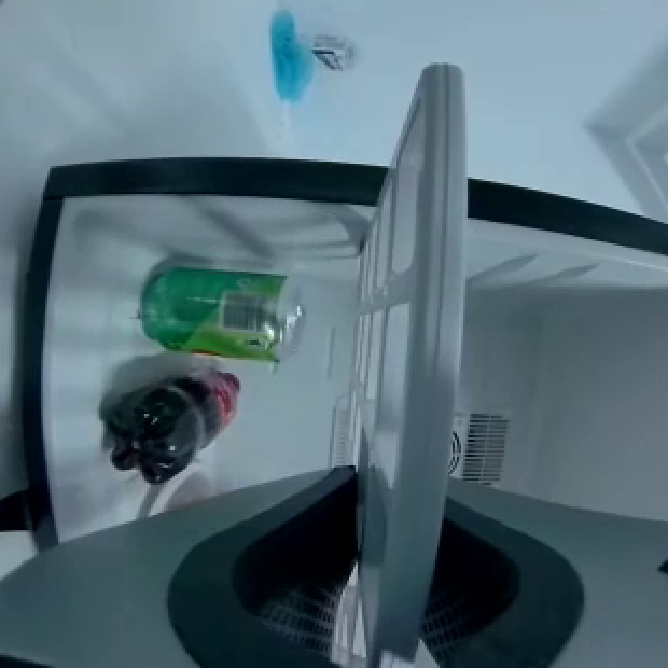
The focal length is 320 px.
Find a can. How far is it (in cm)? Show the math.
Location: (216, 309)
Edge pixels: (212, 354), (225, 267)
Size in the image = √((225 − 212)² + (354 − 267)²) = 88 px
Actual size ≈ 6.1 cm
Distance = focal length × actual size / size in the image = 320 × 6.1 / 88 = 22.2 cm
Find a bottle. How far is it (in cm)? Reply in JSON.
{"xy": [162, 416], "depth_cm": 17.7}
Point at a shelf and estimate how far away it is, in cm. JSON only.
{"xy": [419, 356], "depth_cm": 6.1}
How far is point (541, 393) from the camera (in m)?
0.348
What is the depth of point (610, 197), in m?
0.748
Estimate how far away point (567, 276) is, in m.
0.191
